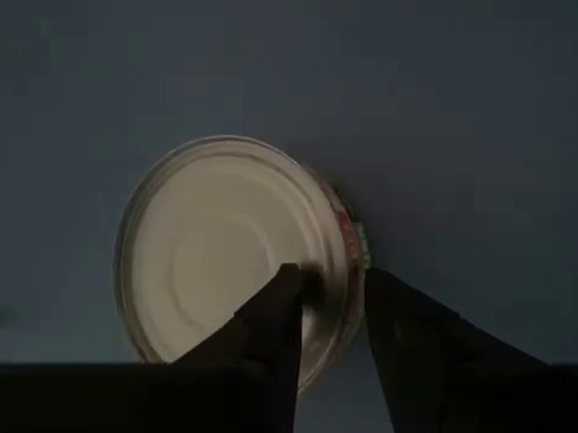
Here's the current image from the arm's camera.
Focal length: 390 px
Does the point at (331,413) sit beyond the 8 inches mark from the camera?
No
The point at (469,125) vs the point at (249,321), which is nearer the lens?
The point at (249,321), I think.
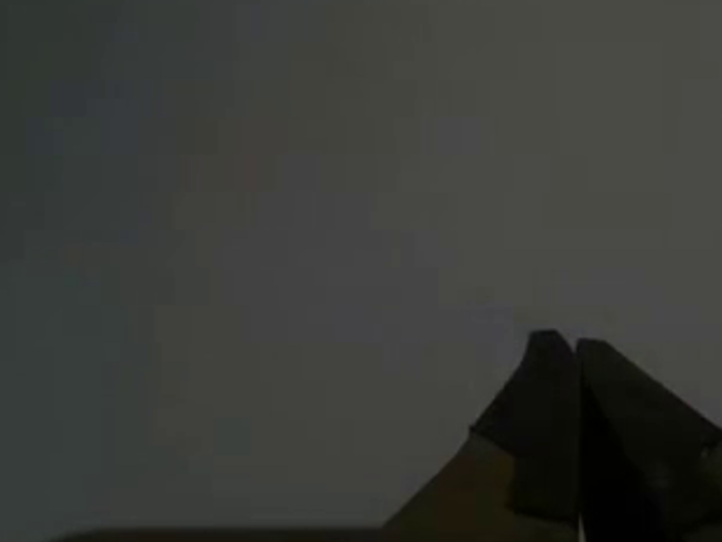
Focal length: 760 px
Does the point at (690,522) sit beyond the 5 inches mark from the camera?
No
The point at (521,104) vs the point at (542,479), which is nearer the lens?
The point at (542,479), I think.
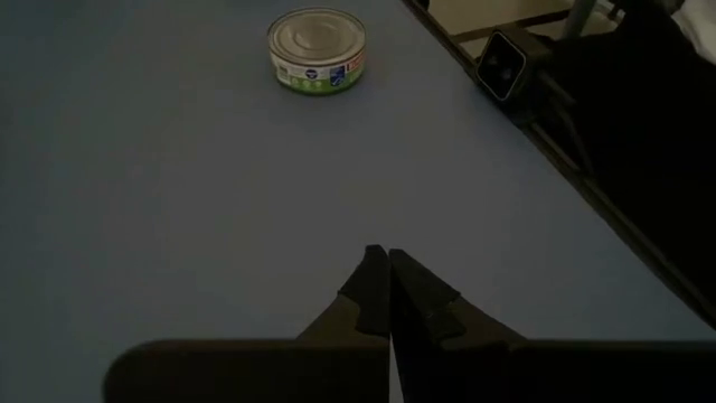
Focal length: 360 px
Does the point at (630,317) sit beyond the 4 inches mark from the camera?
Yes
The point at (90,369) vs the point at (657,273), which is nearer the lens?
The point at (90,369), I think.
